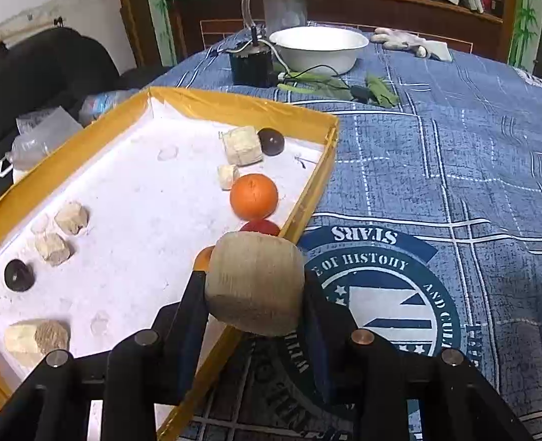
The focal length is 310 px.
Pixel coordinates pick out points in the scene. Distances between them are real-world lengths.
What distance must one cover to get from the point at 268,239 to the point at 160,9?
144.7cm

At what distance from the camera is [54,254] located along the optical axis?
18.8 cm

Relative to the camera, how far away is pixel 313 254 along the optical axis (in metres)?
0.209

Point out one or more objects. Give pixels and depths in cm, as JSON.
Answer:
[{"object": "yellow tray", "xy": [72, 148], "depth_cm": 25.4}]

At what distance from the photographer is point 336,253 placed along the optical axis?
210 mm

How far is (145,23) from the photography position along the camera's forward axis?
110.3cm

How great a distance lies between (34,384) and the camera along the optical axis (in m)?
0.050

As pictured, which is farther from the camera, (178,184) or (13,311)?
(178,184)

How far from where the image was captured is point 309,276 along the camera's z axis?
0.112m

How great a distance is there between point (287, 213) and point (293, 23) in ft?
1.339

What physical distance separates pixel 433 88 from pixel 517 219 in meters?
0.260

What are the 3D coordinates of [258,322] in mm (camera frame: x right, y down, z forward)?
(-4, 37, 108)

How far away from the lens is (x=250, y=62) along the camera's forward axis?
1.178 ft

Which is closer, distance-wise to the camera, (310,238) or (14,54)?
(310,238)

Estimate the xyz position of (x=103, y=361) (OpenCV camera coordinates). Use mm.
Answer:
(-45, 40, 69)

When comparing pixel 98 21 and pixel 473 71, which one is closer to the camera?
pixel 473 71

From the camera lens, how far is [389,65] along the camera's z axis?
44.6cm

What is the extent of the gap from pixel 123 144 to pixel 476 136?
1.273ft
